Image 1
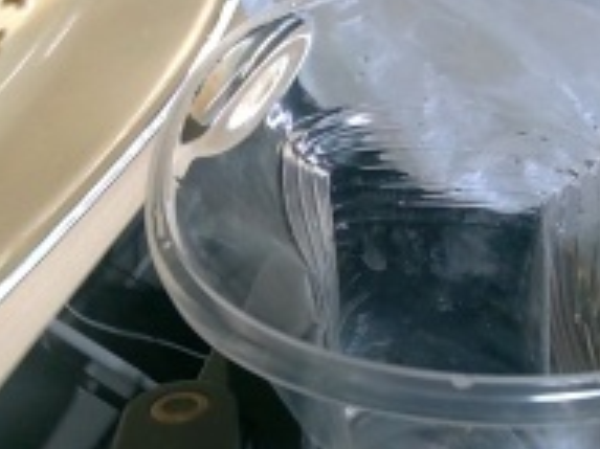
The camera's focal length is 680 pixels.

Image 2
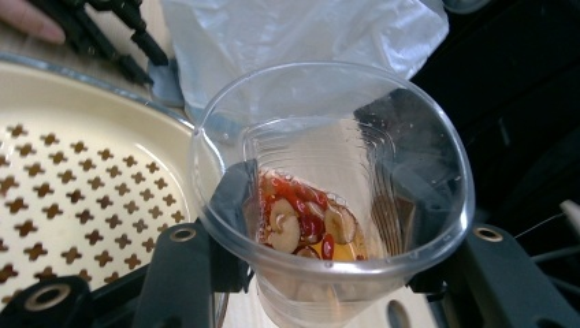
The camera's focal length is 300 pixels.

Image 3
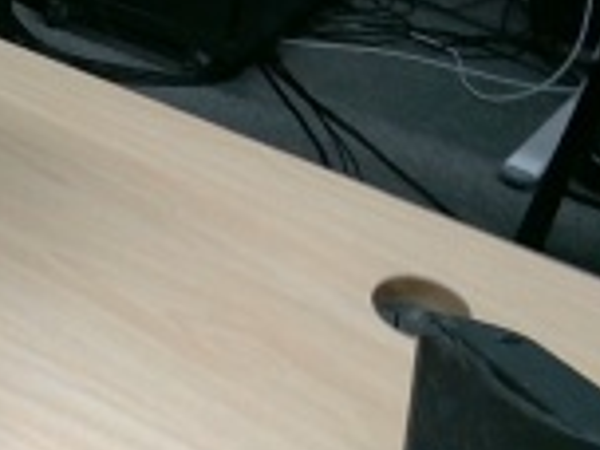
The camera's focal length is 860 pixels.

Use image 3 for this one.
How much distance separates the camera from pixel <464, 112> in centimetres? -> It's about 201.9 cm away.
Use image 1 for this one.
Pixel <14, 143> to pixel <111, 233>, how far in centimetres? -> About 37.2 cm.
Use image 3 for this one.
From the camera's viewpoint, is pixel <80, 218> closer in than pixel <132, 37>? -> Yep.
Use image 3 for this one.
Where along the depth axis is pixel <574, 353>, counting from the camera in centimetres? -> It's 45.2 cm away.
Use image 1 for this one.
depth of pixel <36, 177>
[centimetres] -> 15.2 cm.
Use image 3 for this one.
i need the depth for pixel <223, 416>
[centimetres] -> Estimated at 37.0 cm.
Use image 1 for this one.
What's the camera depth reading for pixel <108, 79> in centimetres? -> The camera is 15.6 cm from pixel <108, 79>.
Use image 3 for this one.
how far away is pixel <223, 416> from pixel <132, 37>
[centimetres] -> Looks like 169.5 cm.
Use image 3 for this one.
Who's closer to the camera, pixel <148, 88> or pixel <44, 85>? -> It's pixel <44, 85>.
